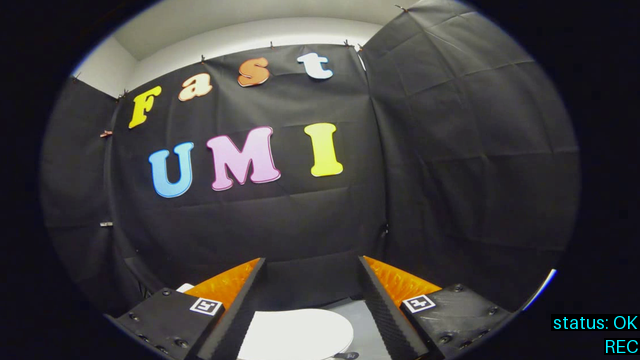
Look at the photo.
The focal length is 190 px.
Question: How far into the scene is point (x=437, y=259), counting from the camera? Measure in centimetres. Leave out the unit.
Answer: 67.0

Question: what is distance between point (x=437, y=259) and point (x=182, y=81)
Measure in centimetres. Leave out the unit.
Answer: 190.0

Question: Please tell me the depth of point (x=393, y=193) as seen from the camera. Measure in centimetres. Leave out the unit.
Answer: 94.9

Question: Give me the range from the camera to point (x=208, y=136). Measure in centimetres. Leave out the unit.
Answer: 82.7

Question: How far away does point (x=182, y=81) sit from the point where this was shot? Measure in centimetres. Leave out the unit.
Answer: 82.8

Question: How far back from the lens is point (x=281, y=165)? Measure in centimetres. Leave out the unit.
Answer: 87.2

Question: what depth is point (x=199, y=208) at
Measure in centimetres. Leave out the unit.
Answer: 77.8

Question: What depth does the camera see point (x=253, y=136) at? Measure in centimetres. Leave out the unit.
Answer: 86.5

